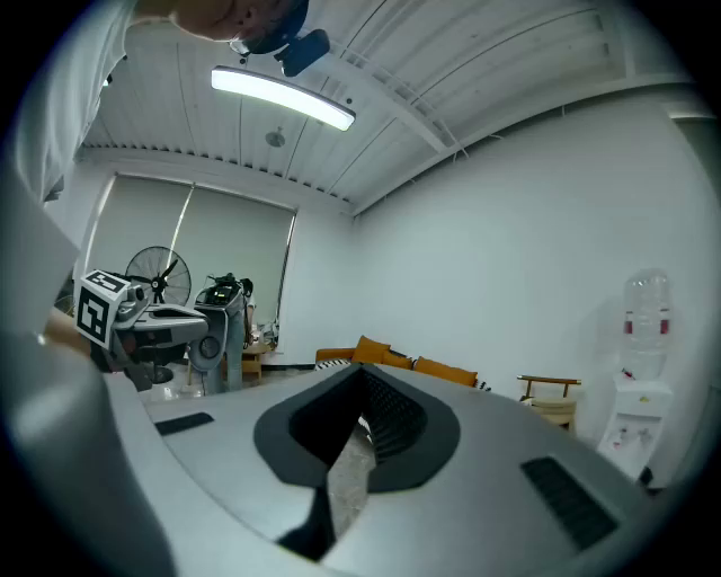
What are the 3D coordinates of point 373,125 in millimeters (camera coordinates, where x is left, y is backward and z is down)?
(-82, -1433, -1644)

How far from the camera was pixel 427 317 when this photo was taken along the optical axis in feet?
5.175

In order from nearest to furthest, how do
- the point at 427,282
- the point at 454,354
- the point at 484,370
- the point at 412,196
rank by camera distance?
the point at 484,370
the point at 454,354
the point at 427,282
the point at 412,196

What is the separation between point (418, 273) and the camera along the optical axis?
5.821 ft

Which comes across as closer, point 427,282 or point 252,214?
point 427,282

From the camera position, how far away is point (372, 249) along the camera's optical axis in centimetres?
257.1

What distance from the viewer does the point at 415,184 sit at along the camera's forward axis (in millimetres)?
2024

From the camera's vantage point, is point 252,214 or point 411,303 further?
point 252,214

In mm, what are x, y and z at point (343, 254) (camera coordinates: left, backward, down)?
(400, -2979, -480)

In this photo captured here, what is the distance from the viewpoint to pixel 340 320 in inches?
112.79

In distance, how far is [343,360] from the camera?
6.601 feet

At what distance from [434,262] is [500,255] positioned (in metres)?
0.634

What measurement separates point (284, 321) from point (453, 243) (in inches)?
95.52

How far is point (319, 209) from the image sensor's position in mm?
2794

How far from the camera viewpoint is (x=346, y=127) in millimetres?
1173

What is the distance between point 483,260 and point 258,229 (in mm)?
2959

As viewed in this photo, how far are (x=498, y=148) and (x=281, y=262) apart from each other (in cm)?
310.9
